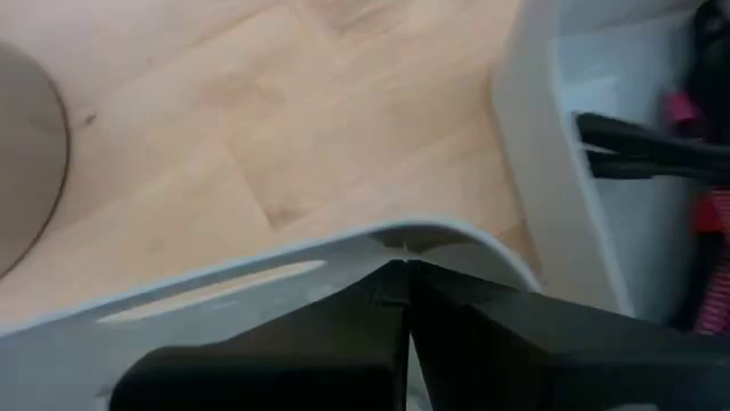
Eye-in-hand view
How distant is the surface at (624, 228) from the surface at (470, 224)? (in cm)
6.4 cm

Distance, the surface at (194, 288) to the surface at (711, 162)? (in cm)
20.5 cm

Measure the straight-line distance from the surface at (253, 47) to the surface at (95, 138). (in cm)
8.5 cm

which one closer to camera, the surface at (711, 162) or the surface at (194, 288)?
The surface at (711, 162)

